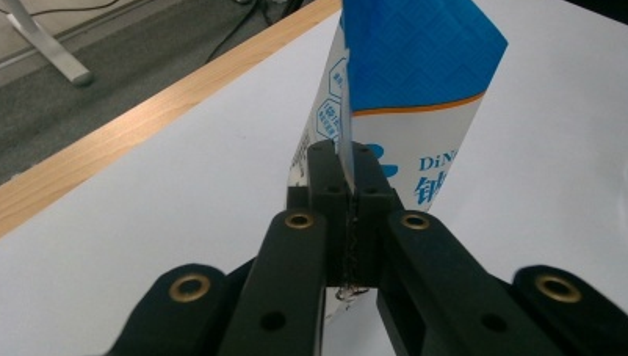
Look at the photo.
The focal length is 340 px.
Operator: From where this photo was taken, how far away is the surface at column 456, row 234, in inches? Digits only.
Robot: 9.1
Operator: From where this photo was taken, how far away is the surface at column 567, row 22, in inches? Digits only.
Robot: 15.5
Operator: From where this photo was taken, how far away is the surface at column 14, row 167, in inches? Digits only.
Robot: 39.3
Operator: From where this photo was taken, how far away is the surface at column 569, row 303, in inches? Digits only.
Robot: 2.2
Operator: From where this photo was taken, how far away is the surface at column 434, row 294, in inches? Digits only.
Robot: 2.2
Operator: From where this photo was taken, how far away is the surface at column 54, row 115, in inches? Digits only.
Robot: 43.7
